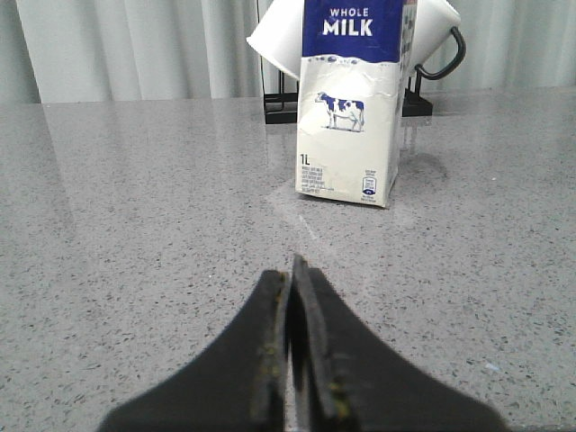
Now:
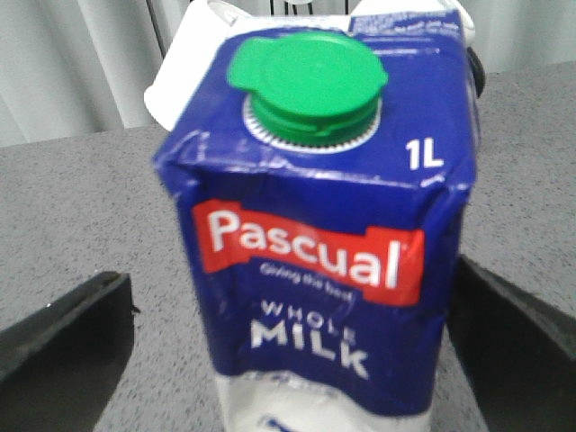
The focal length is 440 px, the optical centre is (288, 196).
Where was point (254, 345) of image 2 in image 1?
[324, 33]
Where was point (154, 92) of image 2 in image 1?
[253, 34]
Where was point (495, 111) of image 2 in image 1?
[482, 102]
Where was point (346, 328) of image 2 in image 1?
[365, 10]
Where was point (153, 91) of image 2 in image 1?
[253, 34]
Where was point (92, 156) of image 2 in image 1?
[189, 104]
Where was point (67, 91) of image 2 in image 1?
[178, 65]
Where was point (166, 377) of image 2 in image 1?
[245, 170]
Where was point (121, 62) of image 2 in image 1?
[219, 47]
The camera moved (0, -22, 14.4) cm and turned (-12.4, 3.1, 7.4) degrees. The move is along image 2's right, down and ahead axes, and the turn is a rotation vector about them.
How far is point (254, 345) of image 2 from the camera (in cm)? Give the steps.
Match in image 1: (324, 33)
Lens distortion: small
Corrected for the turn = (324, 33) rotated by (12.4, -3.1, -7.4) degrees = (273, -88)
Shift in y = -88 - 345 = -433 px
Pixels from centre = -88 - 196 = -284 px
Depth = (focal length * move down - pixels from centre * move ahead) / shift = (440 * (-22) - (-284) * 14.4) / (-433) = (-9680 - (-4089.6)) / (-433) = -5590.4 / (-433) = 12.9 cm
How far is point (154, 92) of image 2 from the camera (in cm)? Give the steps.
Match in image 1: (253, 34)
Lens distortion: small
Corrected for the turn = (253, 34) rotated by (12.4, -3.1, -7.4) degrees = (194, -78)
Shift in y = -78 - 92 = -170 px
Pixels from centre = -78 - 196 = -274 px
Depth = (focal length * move down - pixels from centre * move ahead) / shift = (440 * (-22) - (-274) * 14.4) / (-170) = (-9680 - (-3945.6)) / (-170) = -5734.4 / (-170) = 33.7 cm
